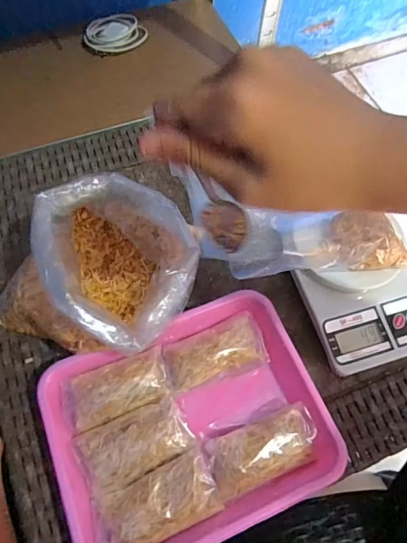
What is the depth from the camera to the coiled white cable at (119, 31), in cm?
79.3
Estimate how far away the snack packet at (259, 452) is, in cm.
35.4
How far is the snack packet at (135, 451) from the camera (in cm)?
35.4
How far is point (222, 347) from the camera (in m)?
0.37
